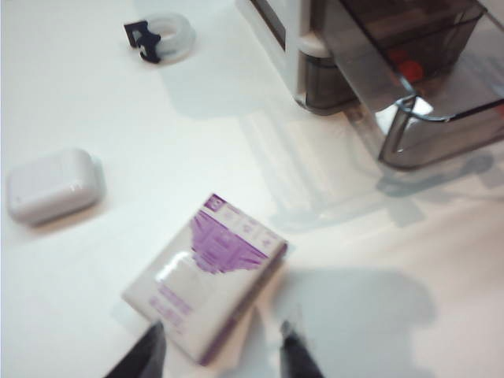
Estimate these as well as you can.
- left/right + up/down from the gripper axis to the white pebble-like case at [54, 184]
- left 121 millimeters, down 28 millimeters
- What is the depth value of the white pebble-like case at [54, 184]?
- 228 millimeters
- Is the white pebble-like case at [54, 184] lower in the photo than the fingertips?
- no
